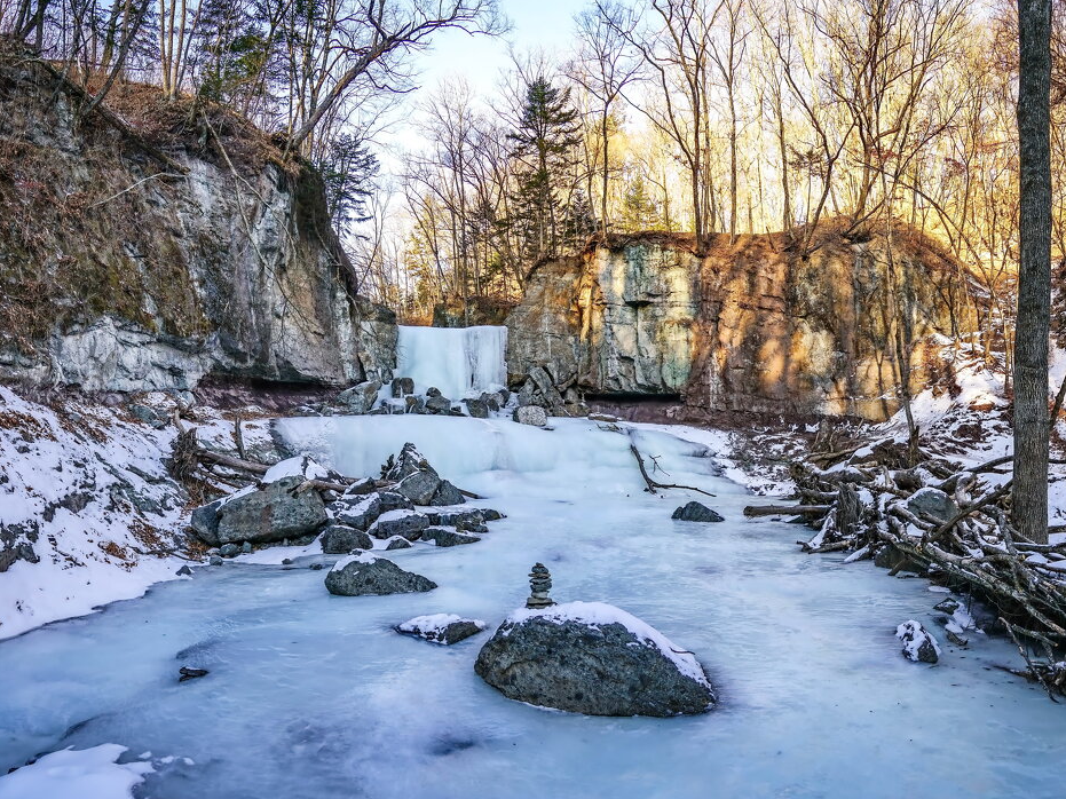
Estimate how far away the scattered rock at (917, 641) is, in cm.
465.6
